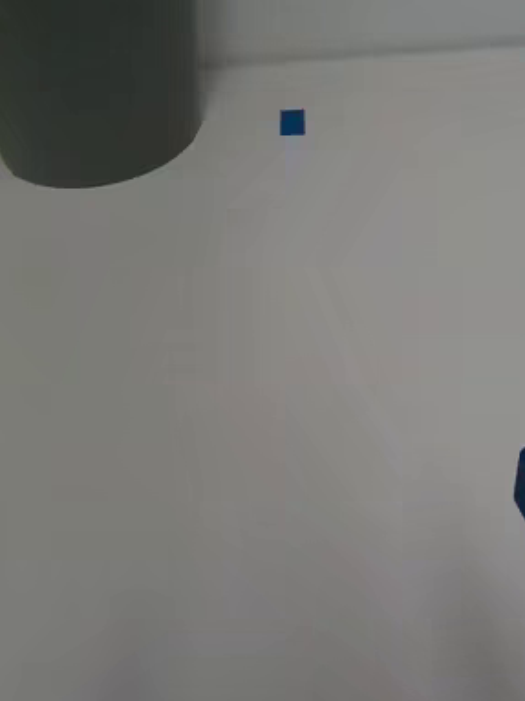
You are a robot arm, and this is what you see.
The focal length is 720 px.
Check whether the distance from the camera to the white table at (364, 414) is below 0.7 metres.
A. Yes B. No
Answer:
A.
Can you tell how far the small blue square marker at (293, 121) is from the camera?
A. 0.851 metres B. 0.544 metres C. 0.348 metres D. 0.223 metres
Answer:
B.
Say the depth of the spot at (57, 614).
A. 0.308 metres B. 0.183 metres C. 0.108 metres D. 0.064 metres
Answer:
A.
